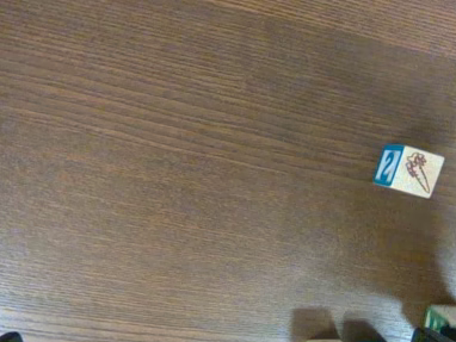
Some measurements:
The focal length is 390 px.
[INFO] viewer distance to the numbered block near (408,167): 0.263 m
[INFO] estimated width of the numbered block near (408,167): 0.039 m
